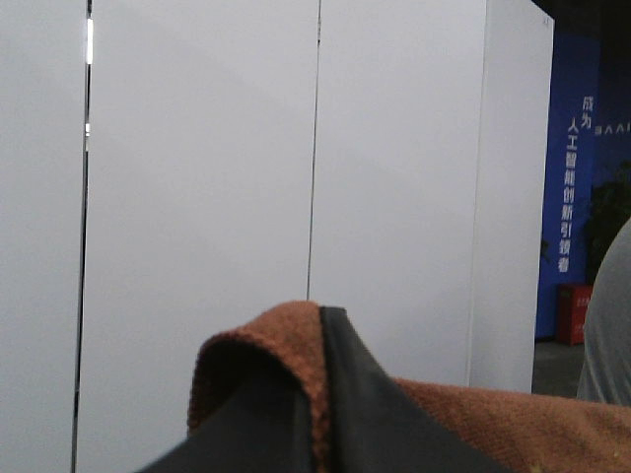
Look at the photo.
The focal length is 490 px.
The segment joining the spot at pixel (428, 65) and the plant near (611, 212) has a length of 5222 millimeters.
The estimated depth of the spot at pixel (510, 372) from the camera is 1431 millimeters.
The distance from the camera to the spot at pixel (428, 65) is 1041 millimeters.
